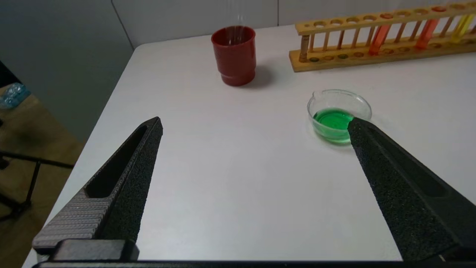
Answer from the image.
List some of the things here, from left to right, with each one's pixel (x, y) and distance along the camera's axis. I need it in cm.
black metal stand: [17, 209]; 122.0 cm
red plastic cup: [234, 46]; 41.1 cm
glass dish: [330, 111]; 39.7 cm
wooden test tube rack: [334, 42]; 54.1 cm
red test tube: [380, 37]; 45.7 cm
red test tube: [426, 34]; 45.1 cm
yellow test tube: [460, 29]; 45.3 cm

